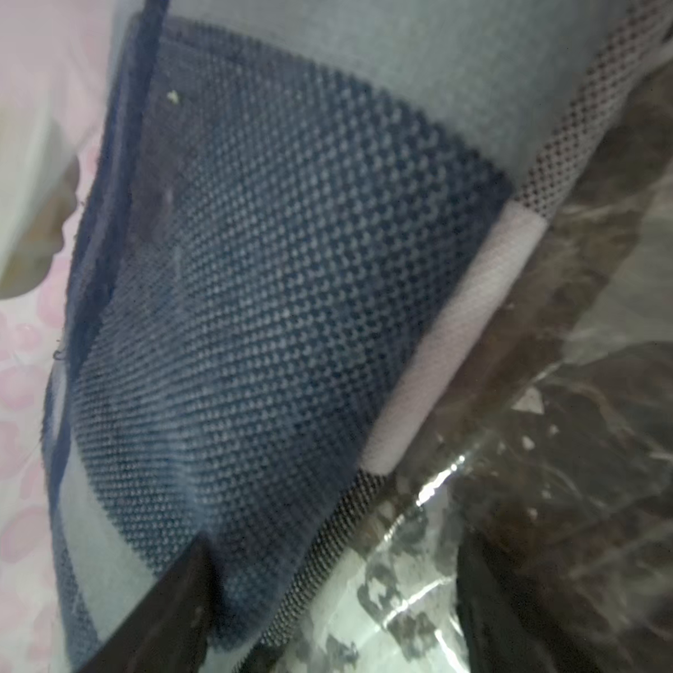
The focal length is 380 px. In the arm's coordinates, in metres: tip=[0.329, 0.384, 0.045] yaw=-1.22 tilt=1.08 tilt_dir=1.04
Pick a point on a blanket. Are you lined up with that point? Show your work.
Blanket: at (279, 319)
Going straight down, the gripper lands at: (336, 552)
Error right in the picture: about 0.027 m, after correcting for the viewing angle (in raw pixels, the point is left of the landing spot)
Error up in the picture: about 0.044 m
Picture right, in the arm's axes = (cos(yaw), sin(yaw)) = (cos(-1.22), sin(-1.22)) = (0.344, -0.939)
Picture up, in the arm's axes = (-sin(yaw), cos(yaw)) = (0.939, 0.344)
Move = error right * picture right + error up * picture up = 0.027 * (0.344, -0.939) + 0.044 * (0.939, 0.344) = (0.051, -0.010) m
Goal = tip + move = (0.329, 0.384) + (0.051, -0.010) = (0.380, 0.374) m
Length of the move = sqrt(0.051^2 + (-0.010)^2) = 0.052 m
Lined up (within 0.02 m)? 0.052 >= 0.02, so no
